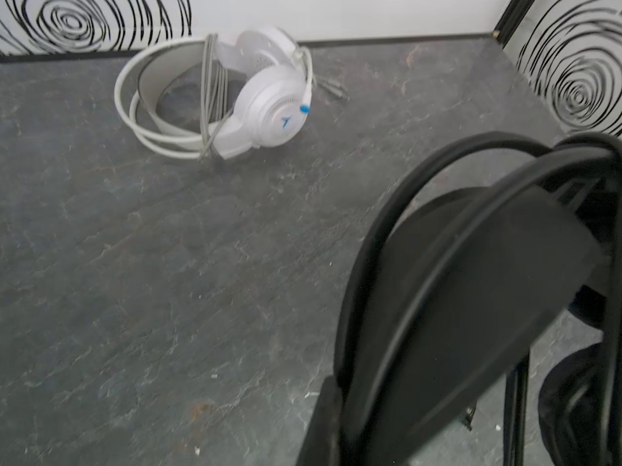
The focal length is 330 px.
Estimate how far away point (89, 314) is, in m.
0.304
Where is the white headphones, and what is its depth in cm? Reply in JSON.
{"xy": [273, 104], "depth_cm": 36.3}
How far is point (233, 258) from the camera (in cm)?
35.6
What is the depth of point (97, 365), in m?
0.287
